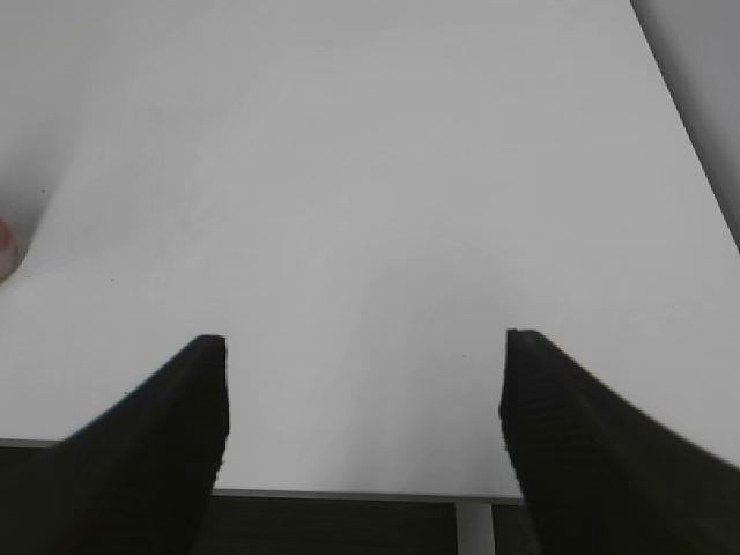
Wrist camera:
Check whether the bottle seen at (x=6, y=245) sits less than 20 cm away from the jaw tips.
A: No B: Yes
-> A
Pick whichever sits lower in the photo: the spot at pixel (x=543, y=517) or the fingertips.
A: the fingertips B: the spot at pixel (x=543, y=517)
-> B
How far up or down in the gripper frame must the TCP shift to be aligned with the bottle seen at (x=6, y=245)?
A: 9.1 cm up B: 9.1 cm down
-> B
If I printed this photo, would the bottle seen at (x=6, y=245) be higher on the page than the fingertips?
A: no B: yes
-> B
